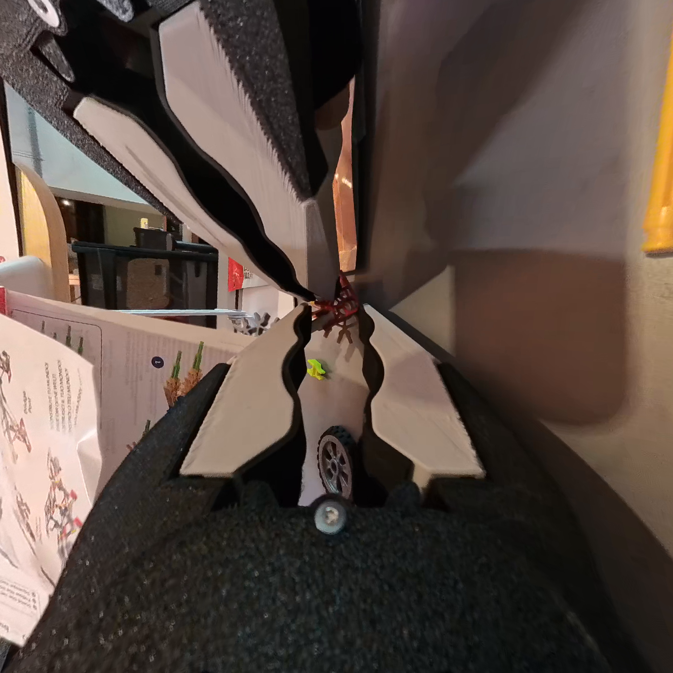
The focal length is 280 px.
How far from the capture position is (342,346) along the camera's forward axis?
0.575 ft

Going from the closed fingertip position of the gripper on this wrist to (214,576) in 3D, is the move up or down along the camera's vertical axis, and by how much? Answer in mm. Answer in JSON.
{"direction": "down", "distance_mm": 53}

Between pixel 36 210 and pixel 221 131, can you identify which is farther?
pixel 36 210

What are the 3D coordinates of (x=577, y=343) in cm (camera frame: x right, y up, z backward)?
(6.5, -0.2, -7.6)

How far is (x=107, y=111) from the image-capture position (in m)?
0.08

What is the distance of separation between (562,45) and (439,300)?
7.7cm

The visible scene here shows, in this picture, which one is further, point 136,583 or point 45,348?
point 45,348

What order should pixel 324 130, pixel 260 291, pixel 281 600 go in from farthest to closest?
pixel 260 291, pixel 324 130, pixel 281 600

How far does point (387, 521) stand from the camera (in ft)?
0.17

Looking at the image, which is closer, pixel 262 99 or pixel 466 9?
pixel 262 99

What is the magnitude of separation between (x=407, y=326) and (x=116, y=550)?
0.374 ft

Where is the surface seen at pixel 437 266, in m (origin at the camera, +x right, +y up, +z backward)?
(0.041, 0.028, -0.114)

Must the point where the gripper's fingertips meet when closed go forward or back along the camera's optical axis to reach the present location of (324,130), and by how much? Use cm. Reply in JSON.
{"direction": "back", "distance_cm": 5.9}

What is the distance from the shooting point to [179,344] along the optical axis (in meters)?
0.16

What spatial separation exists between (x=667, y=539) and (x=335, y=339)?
14.7 centimetres

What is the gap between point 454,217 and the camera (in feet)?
0.35

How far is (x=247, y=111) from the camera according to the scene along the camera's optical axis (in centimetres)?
6.3

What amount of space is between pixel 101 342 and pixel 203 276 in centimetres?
126.7

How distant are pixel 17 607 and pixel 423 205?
1.423 feet

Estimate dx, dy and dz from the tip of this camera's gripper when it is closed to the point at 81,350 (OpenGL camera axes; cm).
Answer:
(-14.0, -2.3, -0.3)

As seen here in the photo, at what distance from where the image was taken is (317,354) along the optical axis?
20.2 cm

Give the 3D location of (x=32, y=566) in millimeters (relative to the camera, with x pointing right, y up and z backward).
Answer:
(-157, -118, -146)

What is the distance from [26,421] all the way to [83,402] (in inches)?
1.95

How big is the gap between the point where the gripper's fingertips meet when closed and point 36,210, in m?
0.19

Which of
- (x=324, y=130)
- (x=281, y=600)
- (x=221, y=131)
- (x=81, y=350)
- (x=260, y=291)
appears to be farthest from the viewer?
(x=260, y=291)

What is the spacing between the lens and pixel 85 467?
0.293 feet

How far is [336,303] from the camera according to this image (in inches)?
5.69
